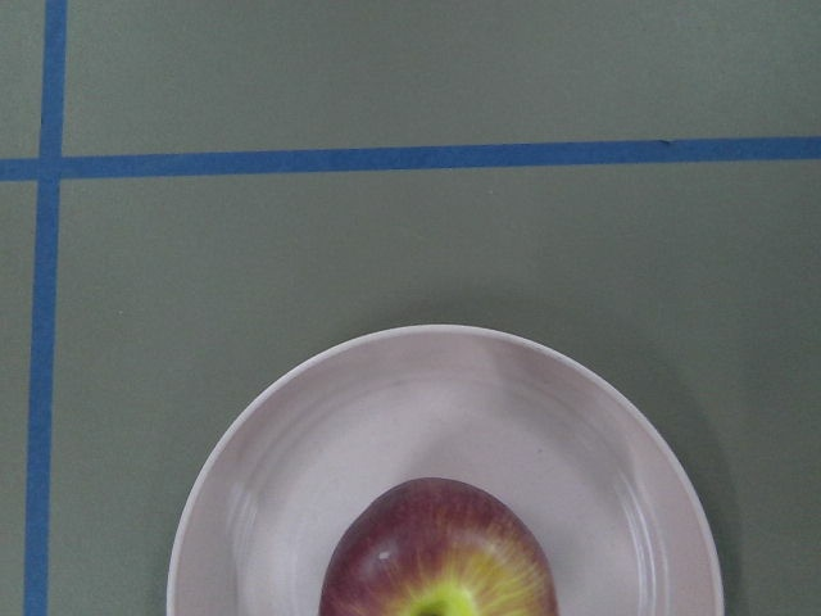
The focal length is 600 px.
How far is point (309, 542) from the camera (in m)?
0.238
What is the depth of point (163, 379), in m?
0.255
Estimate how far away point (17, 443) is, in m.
0.254
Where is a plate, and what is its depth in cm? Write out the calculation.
Position in the image: (489, 410)
Edges: (202, 470), (683, 470)
Apparent size = 683 - 202 = 481 px
Real size ≈ 17.6 cm
Distance from the camera = focal length * real size / apparent size = 600 * 17.6 / 481 = 22.0 cm
